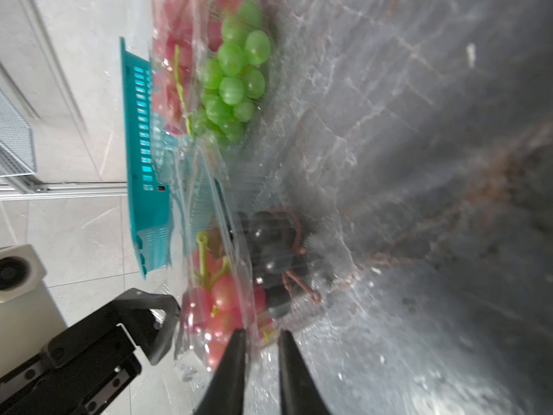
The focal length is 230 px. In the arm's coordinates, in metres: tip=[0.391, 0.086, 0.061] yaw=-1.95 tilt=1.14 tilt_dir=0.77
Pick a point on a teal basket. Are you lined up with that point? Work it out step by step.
Teal basket: pixel (149, 208)
Spot straight below the gripper: (357, 310)
Error right in the image: about -0.196 m
Error up in the image: about 0.036 m
Image right, in the arm's axes = (cos(yaw), sin(yaw)) = (cos(-1.95), sin(-1.95)) = (-0.370, -0.929)
Image up, in the arm's axes = (-sin(yaw), cos(yaw)) = (0.929, -0.370)
Move = error right * image right + error up * image up = -0.196 * (-0.370, -0.929) + 0.036 * (0.929, -0.370) = (0.106, 0.169) m
Goal = tip + move = (0.391, 0.086) + (0.106, 0.169) = (0.497, 0.255) m
Distance to move = sqrt(0.106^2 + 0.169^2) = 0.199 m
Lined up (within 0.02 m)? 0.199 >= 0.02, so no
